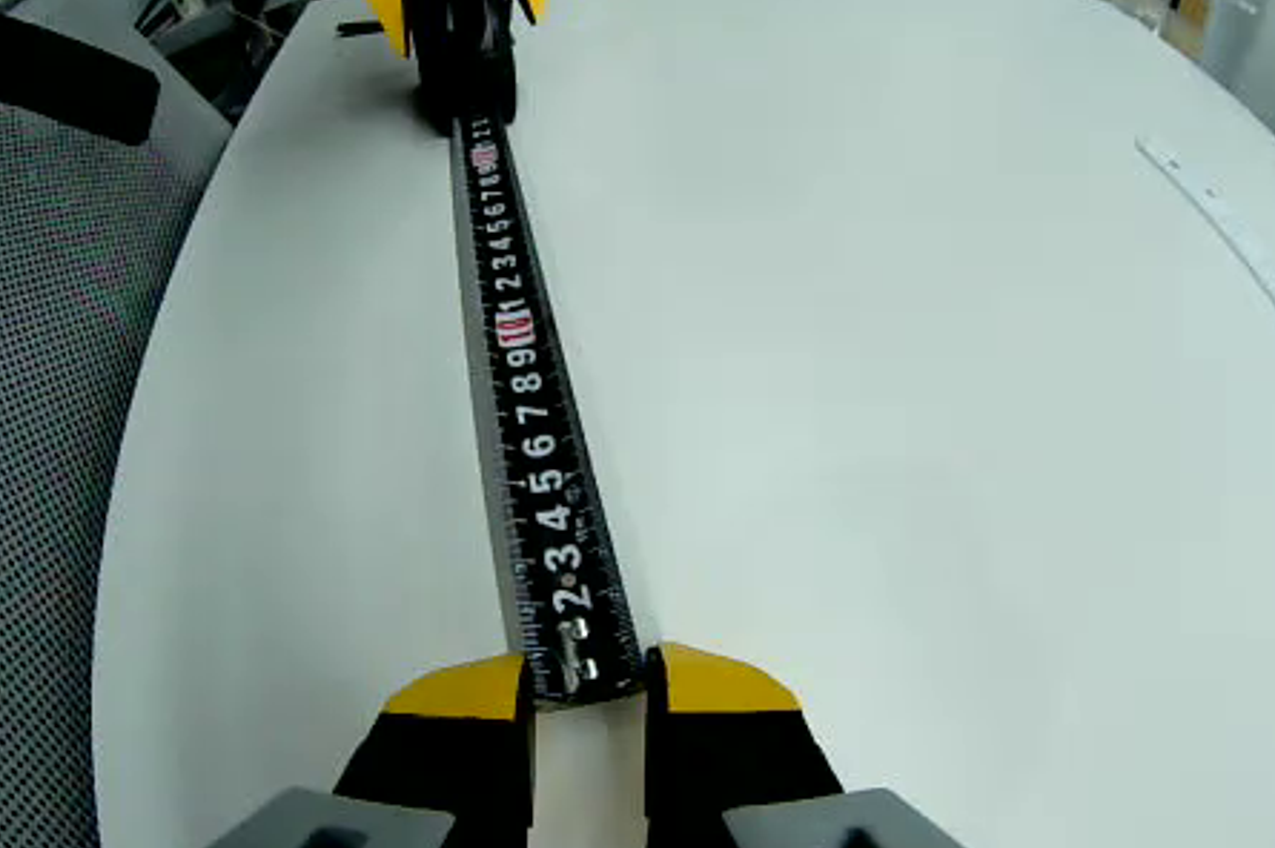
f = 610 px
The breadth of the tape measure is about 2.9 centimetres.
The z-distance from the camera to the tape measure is 11.7 centimetres.
